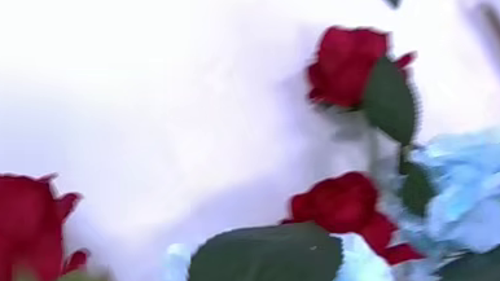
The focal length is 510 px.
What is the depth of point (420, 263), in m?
0.366
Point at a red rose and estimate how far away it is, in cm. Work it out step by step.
Location: (343, 66)
Endpoints: (327, 103), (362, 29)
Apparent span = √((362 - 327)² + (103 - 29)²) = 82 px
Real span ≈ 6.7 cm
Depth = focal length · real span / apparent span = 510 · 6.7 / 82 = 41.7 cm
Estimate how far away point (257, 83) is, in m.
0.431
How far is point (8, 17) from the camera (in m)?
0.358
